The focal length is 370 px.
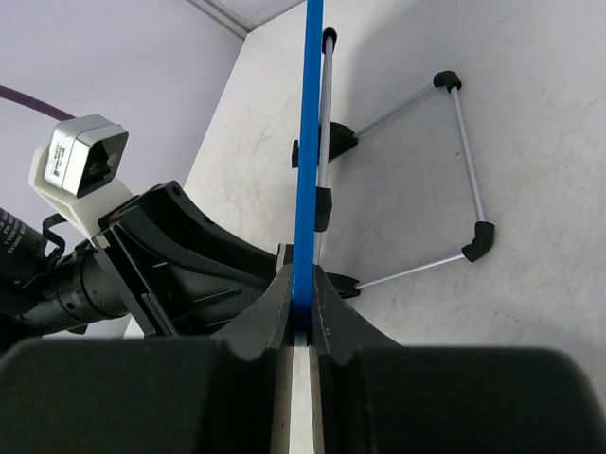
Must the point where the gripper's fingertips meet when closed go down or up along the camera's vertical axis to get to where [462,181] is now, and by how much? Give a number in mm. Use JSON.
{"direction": "up", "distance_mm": 52}

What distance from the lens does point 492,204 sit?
225mm

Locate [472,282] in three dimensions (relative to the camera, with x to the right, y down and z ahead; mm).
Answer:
(100, 30, 220)

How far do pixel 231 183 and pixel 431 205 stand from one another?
36.5 centimetres

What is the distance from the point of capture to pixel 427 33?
322mm

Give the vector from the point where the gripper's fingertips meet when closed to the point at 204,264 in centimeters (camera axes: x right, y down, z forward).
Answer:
(-6.3, 0.3, 9.0)

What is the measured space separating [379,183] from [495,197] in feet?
0.331

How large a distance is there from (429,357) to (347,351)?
0.037 m

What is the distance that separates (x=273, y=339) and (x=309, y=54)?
9.0 centimetres

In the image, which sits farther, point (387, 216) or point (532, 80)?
point (387, 216)

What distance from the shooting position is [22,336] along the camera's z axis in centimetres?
27.4

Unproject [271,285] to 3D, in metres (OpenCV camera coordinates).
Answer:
(-0.010, 0.017, 0.118)

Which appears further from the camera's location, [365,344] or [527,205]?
[527,205]

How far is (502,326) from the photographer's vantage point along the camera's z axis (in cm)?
19.9

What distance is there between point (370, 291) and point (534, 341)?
11.6cm

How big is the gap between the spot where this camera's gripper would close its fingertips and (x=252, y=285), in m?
0.102

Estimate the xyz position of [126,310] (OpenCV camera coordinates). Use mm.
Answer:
(-126, 56, 261)

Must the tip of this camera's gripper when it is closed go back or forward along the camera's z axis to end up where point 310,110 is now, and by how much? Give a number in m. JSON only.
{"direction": "back", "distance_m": 0.034}

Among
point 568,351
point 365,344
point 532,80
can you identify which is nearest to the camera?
point 365,344

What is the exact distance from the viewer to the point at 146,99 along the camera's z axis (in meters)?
0.723

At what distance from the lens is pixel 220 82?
0.793 metres

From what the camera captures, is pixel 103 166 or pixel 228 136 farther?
pixel 228 136

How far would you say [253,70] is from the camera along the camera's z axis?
655 millimetres

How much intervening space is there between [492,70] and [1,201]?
76.0 cm

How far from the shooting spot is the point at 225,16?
0.753 m

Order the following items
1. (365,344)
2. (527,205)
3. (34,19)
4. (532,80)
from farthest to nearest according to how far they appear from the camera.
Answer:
(34,19) > (532,80) > (527,205) > (365,344)

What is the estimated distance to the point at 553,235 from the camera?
194 mm
